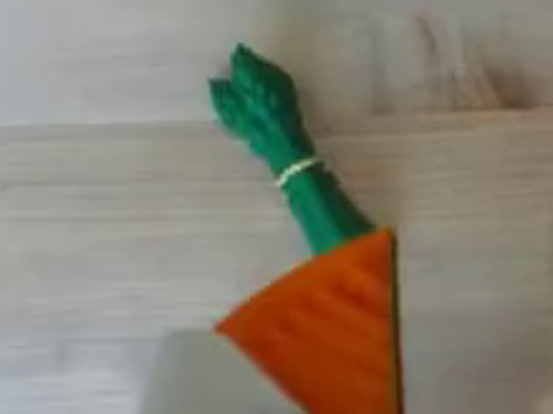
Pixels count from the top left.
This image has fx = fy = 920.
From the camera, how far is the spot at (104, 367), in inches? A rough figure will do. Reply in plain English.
The camera sees the spot at (104, 367) at a depth of 15 in.
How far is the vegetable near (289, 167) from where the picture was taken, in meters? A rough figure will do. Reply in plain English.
The vegetable near (289, 167) is at a depth of 0.37 m.
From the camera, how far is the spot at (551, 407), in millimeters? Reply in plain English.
The spot at (551, 407) appears at a camera distance of 364 mm.
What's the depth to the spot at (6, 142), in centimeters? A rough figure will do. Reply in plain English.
The camera sees the spot at (6, 142) at a depth of 40 cm.
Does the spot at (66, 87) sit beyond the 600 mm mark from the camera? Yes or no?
No
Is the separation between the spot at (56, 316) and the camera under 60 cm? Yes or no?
Yes
